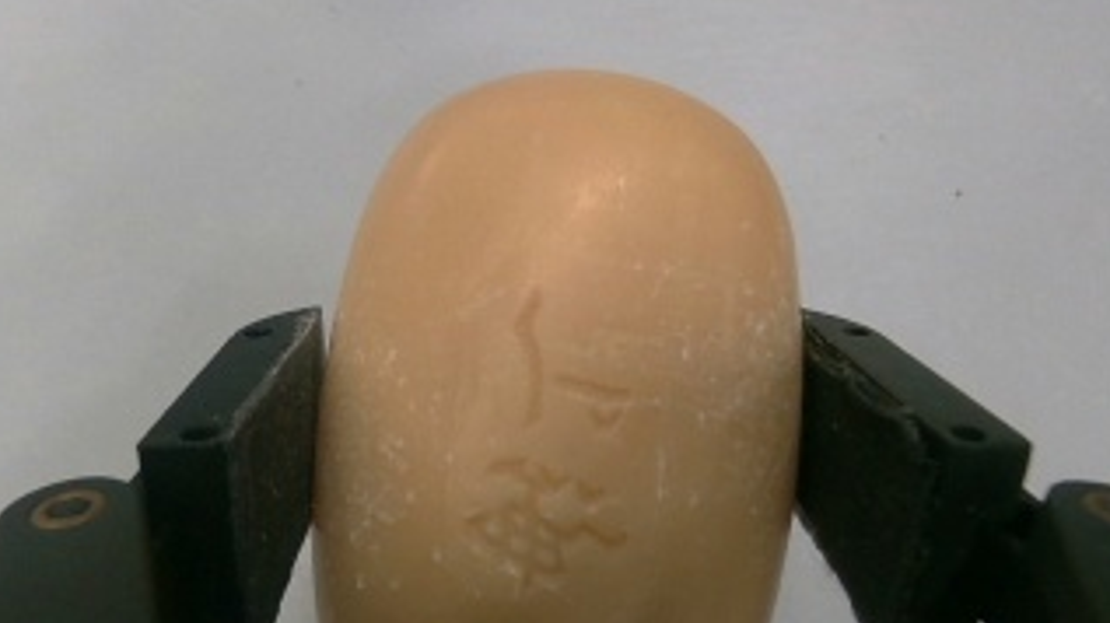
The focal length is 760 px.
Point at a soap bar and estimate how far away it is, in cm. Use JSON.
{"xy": [558, 397], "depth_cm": 8.1}
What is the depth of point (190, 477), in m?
0.07
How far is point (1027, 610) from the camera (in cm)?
7.0
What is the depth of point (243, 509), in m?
0.08
